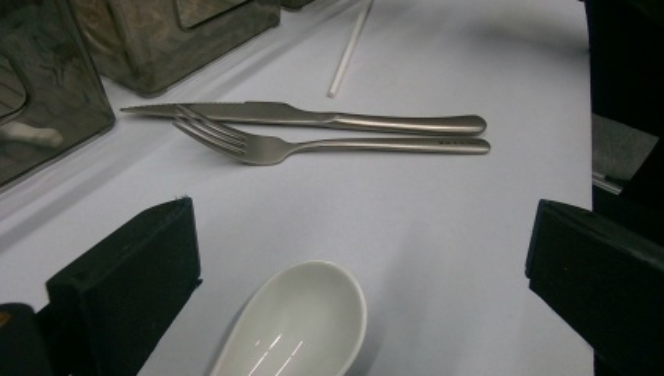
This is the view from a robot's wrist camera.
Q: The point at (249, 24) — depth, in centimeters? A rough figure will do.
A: It's about 27 cm away.
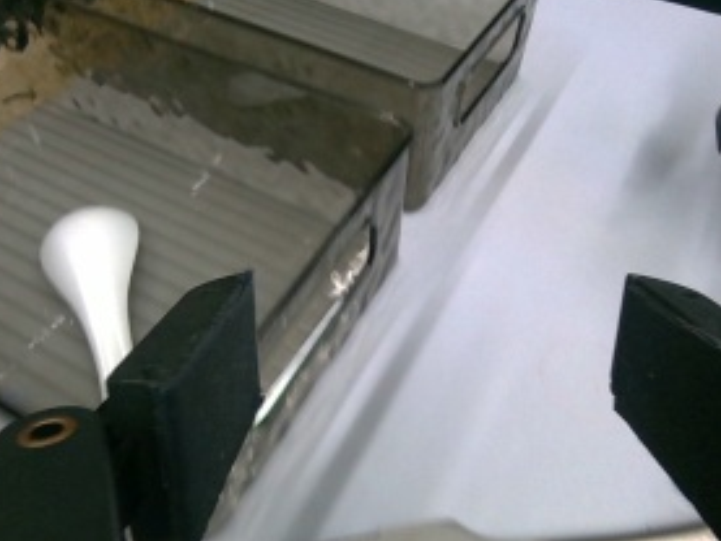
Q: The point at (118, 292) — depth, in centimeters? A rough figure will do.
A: It's about 25 cm away.
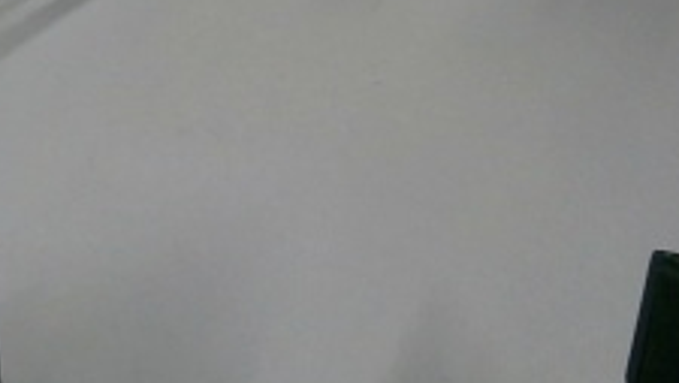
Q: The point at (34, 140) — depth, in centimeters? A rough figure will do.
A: It's about 18 cm away.
